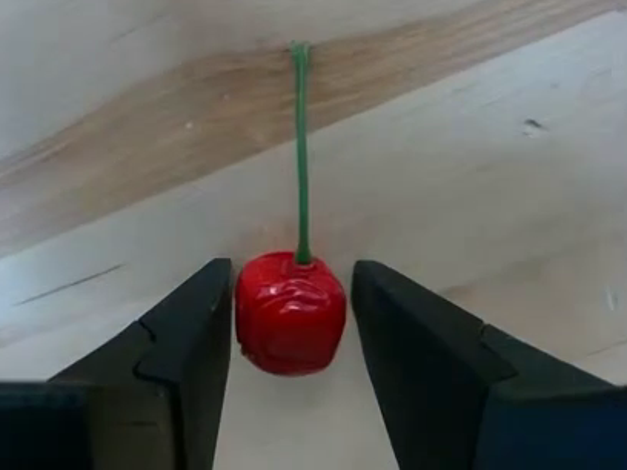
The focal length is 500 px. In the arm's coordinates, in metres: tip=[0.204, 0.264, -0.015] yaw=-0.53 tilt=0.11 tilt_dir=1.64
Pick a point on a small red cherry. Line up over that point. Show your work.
Small red cherry: at (289, 318)
Where the gripper would land: (305, 284)
Error right in the picture ~ -0.003 m
Error up in the picture ~ -0.002 m
Picture right, in the arm's axes = (cos(yaw), sin(yaw)) = (cos(-0.53), sin(-0.53)) = (0.863, -0.506)
Picture up, in the arm's axes = (-sin(yaw), cos(yaw)) = (0.506, 0.863)
Move = error right * picture right + error up * picture up = -0.003 * (0.863, -0.506) + (-0.002) * (0.506, 0.863) = (-0.004, 0.000) m
Goal = tip + move = (0.204, 0.264) + (-0.004, 0.000) = (0.200, 0.264) m
Length of the move = sqrt((-0.004)**2 + 0.000**2) = 0.004 m
Lined up already (within 0.02 m)? 0.004 < 0.02, so yes
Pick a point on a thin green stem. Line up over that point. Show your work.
Thin green stem: at (300, 148)
Where the gripper would land: (305, 284)
Error right in the picture ~ -0.001 m
Error up in the picture ~ 0.030 m
Picture right, in the arm's axes = (cos(yaw), sin(yaw)) = (cos(-0.53), sin(-0.53)) = (0.863, -0.506)
Picture up, in the arm's axes = (-sin(yaw), cos(yaw)) = (0.506, 0.863)
Move = error right * picture right + error up * picture up = -0.001 * (0.863, -0.506) + 0.030 * (0.506, 0.863) = (0.014, 0.026) m
Goal = tip + move = (0.204, 0.264) + (0.014, 0.026) = (0.218, 0.290) m
Length of the move = sqrt(0.014**2 + 0.026**2) = 0.030 m
Lined up already (within 0.02 m)? 0.030 >= 0.02, so no
